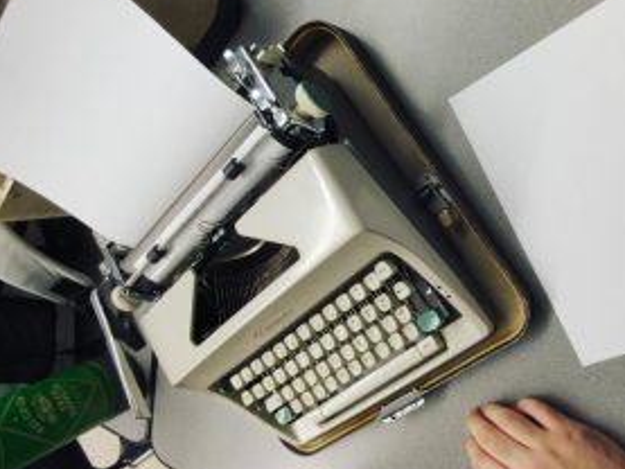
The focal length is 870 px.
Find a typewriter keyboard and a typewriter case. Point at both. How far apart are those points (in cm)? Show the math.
Typewriter keyboard: pixel (344, 348), depth: about 75.6 cm
Typewriter case: pixel (420, 177), depth: about 73.8 cm
Difference in the image plane: about 16.3 cm
Depth difference = 75.6 - 73.8 = 1.8 cm
Total distance = sqrt(difference in the image plane^2 + depth difference^2) = sqrt(16.3^2 + 1.8^2) = 16.4 cm
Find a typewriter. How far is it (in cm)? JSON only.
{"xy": [296, 269], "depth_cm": 68.2}
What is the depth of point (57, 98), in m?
0.716
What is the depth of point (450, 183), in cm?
73.4
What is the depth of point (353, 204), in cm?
65.3
